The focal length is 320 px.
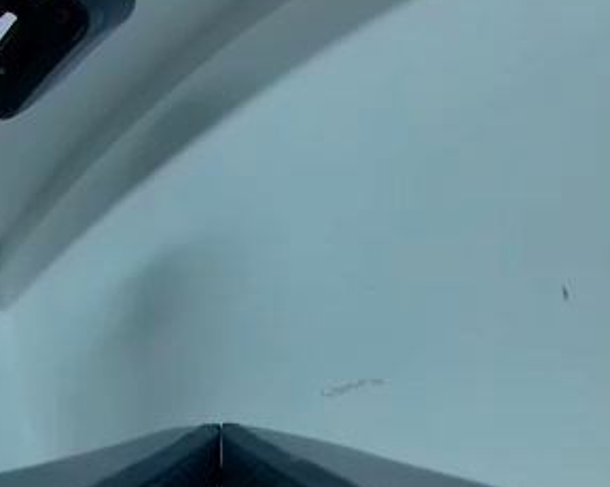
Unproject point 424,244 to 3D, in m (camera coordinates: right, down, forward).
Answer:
(0.090, 0.000, 0.243)

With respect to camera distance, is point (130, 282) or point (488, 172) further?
point (130, 282)

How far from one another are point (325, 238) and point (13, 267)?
567 mm

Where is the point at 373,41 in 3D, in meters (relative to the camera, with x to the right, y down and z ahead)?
(0.070, -0.186, 0.281)

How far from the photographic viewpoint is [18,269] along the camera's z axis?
1.382 feet

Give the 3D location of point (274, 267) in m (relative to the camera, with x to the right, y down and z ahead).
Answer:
(-0.026, 0.021, 0.277)

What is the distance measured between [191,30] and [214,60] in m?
0.06

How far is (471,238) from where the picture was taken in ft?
0.77

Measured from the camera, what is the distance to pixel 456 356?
0.22 meters

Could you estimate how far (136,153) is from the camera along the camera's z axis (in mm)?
354

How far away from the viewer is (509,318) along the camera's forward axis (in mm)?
216

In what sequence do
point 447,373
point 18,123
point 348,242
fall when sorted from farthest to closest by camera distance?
point 18,123 > point 348,242 > point 447,373

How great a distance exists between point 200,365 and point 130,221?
0.628 ft

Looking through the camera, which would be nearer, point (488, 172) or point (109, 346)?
point (488, 172)

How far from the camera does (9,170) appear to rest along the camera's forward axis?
1.158 feet

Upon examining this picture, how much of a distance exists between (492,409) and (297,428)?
0.497 ft

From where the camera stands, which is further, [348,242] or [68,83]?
[68,83]

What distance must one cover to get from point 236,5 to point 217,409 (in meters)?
0.45

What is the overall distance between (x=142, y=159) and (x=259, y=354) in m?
0.27

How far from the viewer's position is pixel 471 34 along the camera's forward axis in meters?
0.26

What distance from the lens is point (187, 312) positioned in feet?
0.97

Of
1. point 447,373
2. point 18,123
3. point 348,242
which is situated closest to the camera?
point 447,373

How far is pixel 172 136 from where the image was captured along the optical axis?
33.9cm
